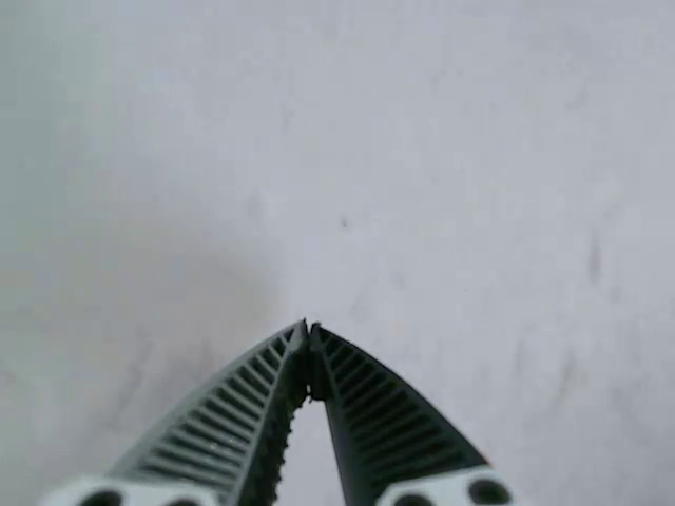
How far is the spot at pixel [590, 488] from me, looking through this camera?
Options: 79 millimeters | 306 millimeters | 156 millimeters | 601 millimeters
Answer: 156 millimeters
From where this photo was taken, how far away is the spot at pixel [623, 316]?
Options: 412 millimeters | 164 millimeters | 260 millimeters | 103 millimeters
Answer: 164 millimeters
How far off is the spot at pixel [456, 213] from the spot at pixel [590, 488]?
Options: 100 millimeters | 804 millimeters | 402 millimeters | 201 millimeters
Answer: 100 millimeters
